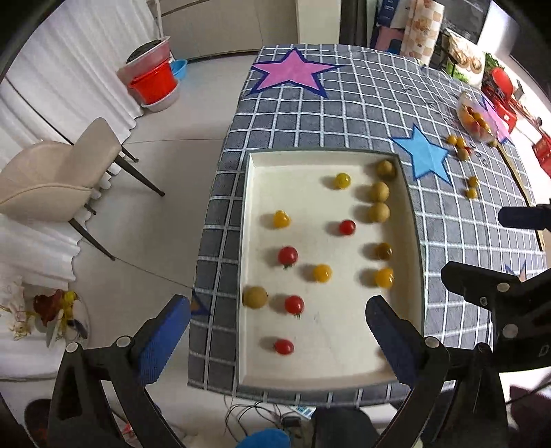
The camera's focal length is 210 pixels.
measured depth of the white tray at x=310, y=365 = 8 inches
measured depth of the spot at x=371, y=212 = 10 inches
measured depth of the spot at x=254, y=165 = 11 inches
measured depth of the spot at x=237, y=408 = 25 inches
measured depth of the spot at x=364, y=369 = 8 inches
